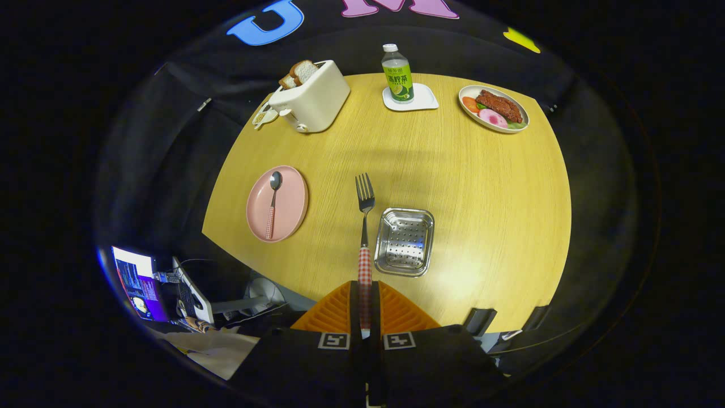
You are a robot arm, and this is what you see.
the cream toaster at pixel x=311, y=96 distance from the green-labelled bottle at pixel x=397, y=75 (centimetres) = 20.1
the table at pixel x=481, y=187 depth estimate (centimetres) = 31.2
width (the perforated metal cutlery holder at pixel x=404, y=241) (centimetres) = 9.7
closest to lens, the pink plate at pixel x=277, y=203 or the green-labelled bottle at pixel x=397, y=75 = green-labelled bottle
